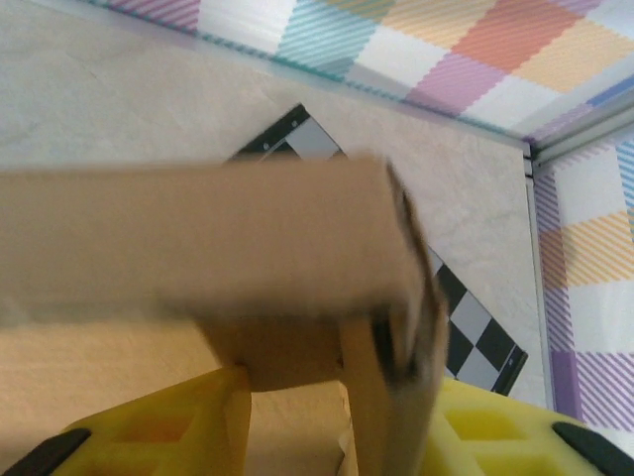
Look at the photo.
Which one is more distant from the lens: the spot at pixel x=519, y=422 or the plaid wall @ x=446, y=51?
plaid wall @ x=446, y=51
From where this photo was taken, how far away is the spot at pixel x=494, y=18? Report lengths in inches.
15.1
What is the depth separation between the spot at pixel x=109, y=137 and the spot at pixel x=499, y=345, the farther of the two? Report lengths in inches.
2.2
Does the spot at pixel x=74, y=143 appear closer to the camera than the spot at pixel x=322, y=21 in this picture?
yep
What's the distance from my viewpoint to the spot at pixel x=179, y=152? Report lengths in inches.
14.5
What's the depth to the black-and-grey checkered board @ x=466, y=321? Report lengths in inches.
15.5
